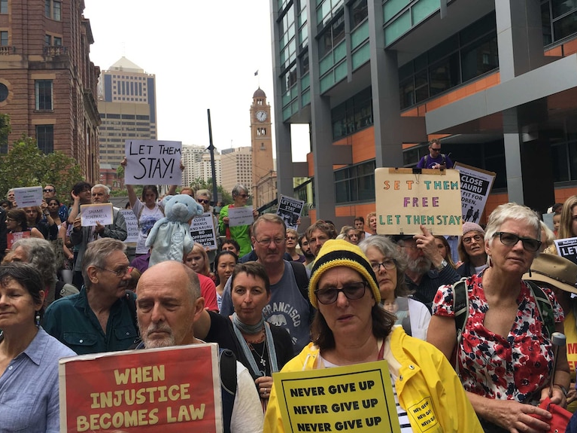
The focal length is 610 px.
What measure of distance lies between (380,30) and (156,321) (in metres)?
23.8

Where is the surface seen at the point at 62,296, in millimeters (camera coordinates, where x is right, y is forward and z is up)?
(-2127, 5694, -749)

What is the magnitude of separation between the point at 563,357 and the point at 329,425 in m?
1.52

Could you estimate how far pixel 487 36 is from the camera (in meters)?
20.5

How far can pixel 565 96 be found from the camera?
40.1 feet

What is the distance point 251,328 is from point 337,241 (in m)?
1.45

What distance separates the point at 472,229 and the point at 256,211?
8.35 m

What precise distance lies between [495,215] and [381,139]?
2098cm

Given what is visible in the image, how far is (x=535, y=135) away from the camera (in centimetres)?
1665

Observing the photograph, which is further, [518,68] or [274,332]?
[518,68]

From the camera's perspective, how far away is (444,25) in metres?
22.0

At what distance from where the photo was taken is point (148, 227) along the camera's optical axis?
8.57 meters

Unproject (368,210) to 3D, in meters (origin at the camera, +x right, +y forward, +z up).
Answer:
(4.09, 30.91, 0.31)

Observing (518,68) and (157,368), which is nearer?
(157,368)

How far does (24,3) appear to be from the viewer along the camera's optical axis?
59699 millimetres

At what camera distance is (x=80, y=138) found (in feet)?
239

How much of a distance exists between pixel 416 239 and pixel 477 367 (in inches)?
91.0

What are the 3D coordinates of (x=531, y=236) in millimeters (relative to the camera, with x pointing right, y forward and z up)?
(1295, 3251, -108)

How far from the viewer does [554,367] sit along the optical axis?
3.10 metres

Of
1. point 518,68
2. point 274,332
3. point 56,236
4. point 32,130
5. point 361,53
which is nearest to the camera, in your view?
point 274,332

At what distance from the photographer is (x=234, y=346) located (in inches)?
143

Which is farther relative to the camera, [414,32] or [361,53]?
[361,53]

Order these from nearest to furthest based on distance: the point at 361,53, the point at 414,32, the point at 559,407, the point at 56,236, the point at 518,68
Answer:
the point at 559,407
the point at 56,236
the point at 518,68
the point at 414,32
the point at 361,53
